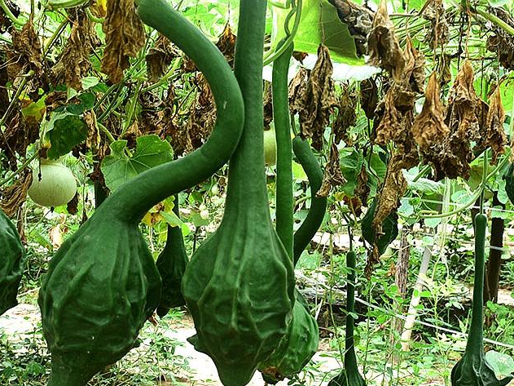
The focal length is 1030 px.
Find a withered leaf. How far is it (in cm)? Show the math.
Location: (318, 99)
Opposite edges: (313, 145), (325, 46)
Size in the image = √((325 − 313)² + (145 − 46)²) = 100 px
Real size ≈ 16.1 cm
Depth = focal length × real size ÷ size in the image = 1030 × 16.1 ÷ 100 = 165.8 cm
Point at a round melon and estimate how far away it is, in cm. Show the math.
Location: (52, 184)
Opposite edges: (28, 194), (74, 176)
Size in the image = √((74 − 28)² + (194 − 176)²) = 49 px
Real size ≈ 13.3 cm
Depth = focal length × real size ÷ size in the image = 1030 × 13.3 ÷ 49 = 279.6 cm
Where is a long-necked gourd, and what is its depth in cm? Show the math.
Location: (302, 316)
Opposite edges: (283, 42), (292, 374)
Size in the image = √((292 − 283)² + (374 − 42)²) = 332 px
Real size ≈ 48.5 cm
Depth = focal length × real size ÷ size in the image = 1030 × 48.5 ÷ 332 = 150.5 cm
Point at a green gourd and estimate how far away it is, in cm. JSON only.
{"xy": [473, 359], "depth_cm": 241.8}
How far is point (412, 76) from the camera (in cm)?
163.6
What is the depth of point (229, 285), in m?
1.270
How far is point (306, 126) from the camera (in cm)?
169.2
